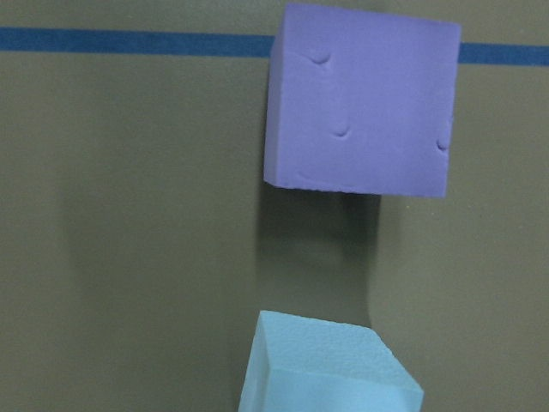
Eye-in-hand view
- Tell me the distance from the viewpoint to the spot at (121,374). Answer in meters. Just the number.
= 0.194
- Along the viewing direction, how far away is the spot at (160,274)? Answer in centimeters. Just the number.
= 19.1
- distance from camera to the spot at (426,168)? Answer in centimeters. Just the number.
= 13.9
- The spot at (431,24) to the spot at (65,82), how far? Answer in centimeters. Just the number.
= 15.3
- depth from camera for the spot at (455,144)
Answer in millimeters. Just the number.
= 201
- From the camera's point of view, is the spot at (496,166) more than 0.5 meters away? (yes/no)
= no
